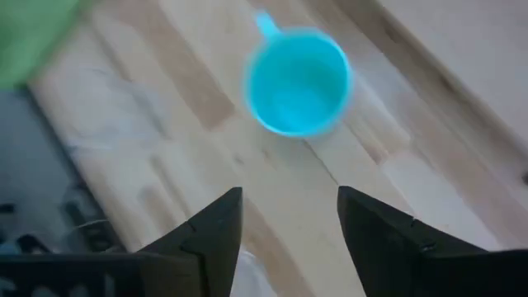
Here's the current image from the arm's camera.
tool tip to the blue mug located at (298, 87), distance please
Approx. 20 centimeters.
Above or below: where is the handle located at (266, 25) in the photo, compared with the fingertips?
The handle located at (266, 25) appears above the fingertips in the photo.
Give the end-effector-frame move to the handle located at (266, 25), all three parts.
Left 1 centimeter, up 8 centimeters and forward 25 centimeters.
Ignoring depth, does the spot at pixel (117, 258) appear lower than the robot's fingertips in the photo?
Yes.
